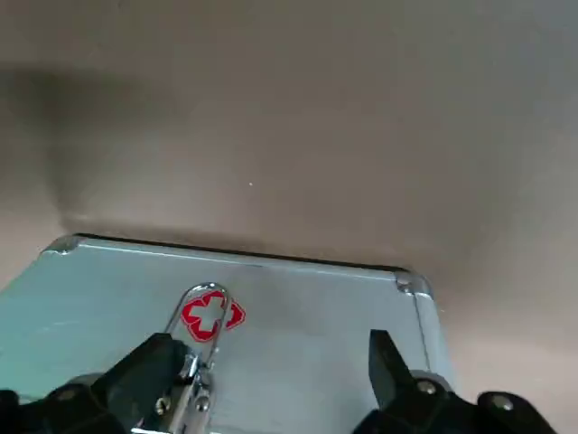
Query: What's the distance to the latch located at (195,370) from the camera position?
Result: 0.144 m
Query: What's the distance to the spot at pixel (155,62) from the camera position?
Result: 0.164 m
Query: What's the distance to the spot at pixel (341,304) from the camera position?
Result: 0.189 m
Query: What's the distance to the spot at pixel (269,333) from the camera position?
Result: 0.173 m
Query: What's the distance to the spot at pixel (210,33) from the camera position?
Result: 0.154 m
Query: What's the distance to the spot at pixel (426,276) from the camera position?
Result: 0.218 m
